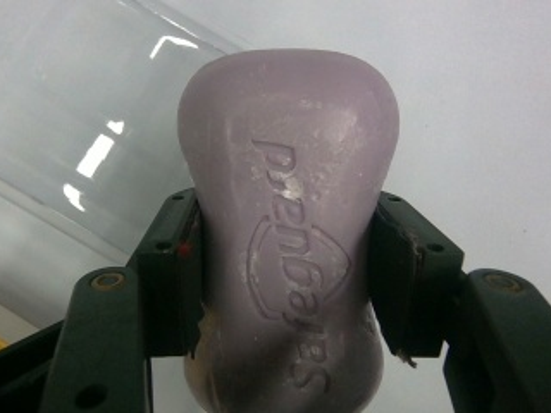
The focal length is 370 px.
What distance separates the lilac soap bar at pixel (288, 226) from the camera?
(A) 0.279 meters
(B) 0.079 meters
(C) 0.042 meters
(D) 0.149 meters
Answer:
B
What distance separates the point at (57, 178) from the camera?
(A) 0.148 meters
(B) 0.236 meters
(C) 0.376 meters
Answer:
A
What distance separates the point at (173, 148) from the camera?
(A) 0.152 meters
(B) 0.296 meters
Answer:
A
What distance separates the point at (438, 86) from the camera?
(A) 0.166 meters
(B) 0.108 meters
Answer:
A
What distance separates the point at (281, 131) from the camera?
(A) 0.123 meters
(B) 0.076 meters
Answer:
B
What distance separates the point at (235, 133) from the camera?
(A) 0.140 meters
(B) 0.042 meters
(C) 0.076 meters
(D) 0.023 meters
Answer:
C
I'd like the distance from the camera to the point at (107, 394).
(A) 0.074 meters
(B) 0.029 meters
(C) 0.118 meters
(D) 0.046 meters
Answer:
D
